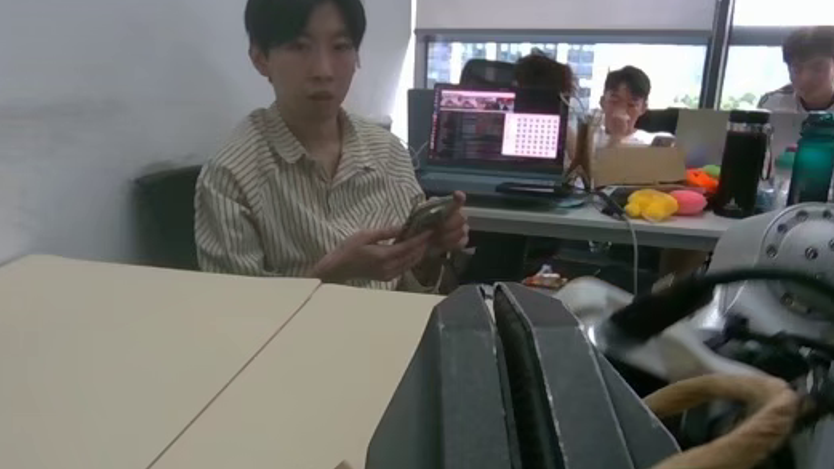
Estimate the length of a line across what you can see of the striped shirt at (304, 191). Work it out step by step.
Actual size ≈ 40.4 cm
Edge pixels: (197, 191), (420, 191)
Size in the image = 420 - 197 = 223 px
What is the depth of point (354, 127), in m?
1.11
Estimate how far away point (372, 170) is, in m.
1.12
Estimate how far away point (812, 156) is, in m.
1.15
